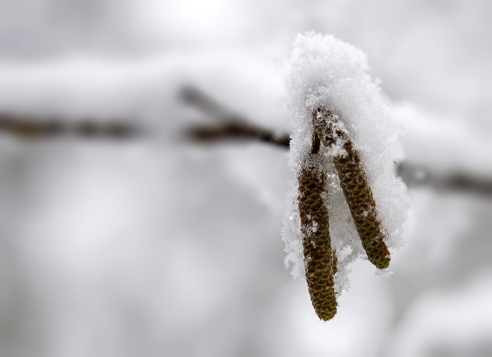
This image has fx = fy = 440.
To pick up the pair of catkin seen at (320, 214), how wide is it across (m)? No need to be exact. 0.01 metres.
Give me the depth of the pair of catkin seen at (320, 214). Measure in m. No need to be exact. 0.06 metres.
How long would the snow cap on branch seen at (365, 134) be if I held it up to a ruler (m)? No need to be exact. 0.04 metres.
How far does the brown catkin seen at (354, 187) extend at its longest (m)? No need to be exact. 0.02 metres.
